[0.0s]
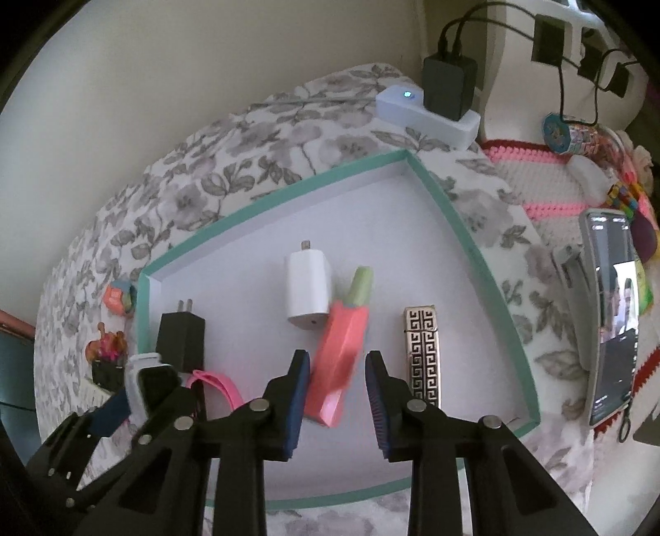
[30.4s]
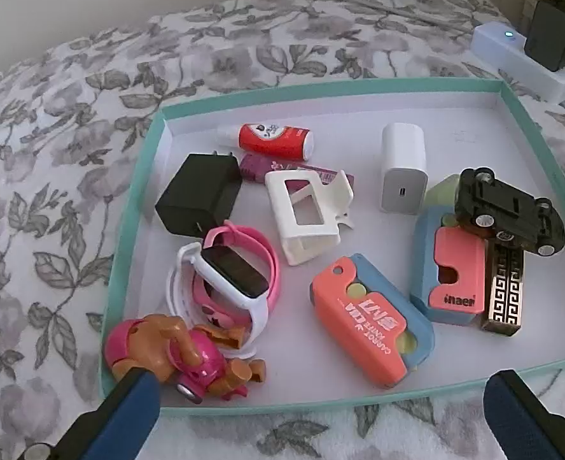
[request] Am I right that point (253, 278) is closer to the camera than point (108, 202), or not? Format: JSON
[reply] {"answer": true}
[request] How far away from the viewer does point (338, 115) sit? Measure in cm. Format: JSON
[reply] {"answer_cm": 30.6}
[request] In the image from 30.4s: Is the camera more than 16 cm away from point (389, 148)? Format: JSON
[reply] {"answer": true}
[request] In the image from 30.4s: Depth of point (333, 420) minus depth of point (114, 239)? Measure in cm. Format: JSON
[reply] {"answer_cm": -9.0}
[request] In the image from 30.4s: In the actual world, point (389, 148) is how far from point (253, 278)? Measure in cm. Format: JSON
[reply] {"answer_cm": 11.0}
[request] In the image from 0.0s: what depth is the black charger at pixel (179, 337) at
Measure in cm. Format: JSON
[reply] {"answer_cm": 17.6}
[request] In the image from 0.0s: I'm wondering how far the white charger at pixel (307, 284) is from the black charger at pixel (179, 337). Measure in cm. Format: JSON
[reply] {"answer_cm": 12.1}
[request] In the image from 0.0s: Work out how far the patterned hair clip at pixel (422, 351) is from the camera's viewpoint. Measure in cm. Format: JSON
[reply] {"answer_cm": 14.6}
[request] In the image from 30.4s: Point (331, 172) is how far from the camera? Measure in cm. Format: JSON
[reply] {"answer_cm": 25.7}
